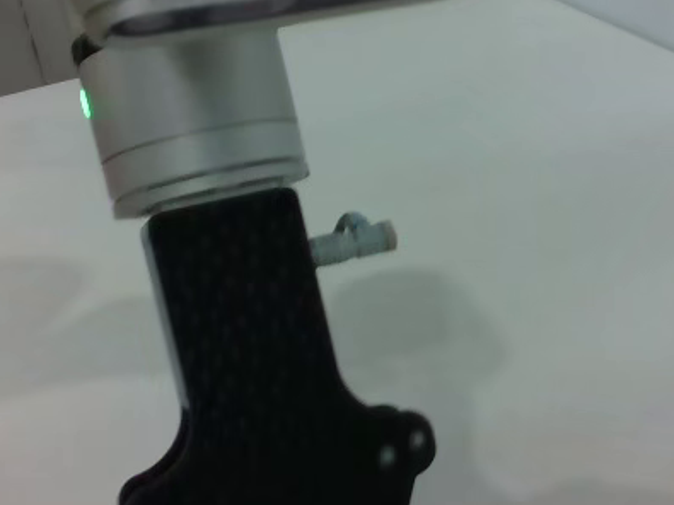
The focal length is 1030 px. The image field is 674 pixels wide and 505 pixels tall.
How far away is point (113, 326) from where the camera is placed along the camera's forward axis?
499 mm

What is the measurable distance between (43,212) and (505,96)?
0.978 ft

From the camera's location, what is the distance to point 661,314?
467 millimetres

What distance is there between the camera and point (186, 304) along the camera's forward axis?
0.257 m

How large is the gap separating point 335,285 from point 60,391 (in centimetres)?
13.8

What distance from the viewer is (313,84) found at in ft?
2.347

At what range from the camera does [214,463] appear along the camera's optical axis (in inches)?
10.11

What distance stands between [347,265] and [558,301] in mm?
109

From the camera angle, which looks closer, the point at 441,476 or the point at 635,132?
the point at 441,476

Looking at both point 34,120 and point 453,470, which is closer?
point 453,470

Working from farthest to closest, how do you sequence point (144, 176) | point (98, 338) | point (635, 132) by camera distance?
point (635, 132) → point (98, 338) → point (144, 176)

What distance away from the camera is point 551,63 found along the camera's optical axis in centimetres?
70.9

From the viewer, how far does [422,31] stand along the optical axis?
779mm

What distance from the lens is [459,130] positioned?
638 mm

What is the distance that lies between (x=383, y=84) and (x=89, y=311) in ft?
0.935

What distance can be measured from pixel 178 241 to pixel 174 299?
1.4 cm

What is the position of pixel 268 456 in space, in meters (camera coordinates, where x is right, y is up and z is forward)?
(-0.017, -0.051, 0.260)

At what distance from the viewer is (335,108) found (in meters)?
0.680

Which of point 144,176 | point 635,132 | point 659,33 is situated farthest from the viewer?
point 659,33

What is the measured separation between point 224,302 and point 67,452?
0.201m

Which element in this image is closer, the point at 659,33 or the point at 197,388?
the point at 197,388

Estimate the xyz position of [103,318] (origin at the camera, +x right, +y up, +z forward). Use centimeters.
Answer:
(-11.4, -3.2, 50.7)

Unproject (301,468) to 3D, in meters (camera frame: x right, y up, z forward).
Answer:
(-0.009, -0.055, 0.262)
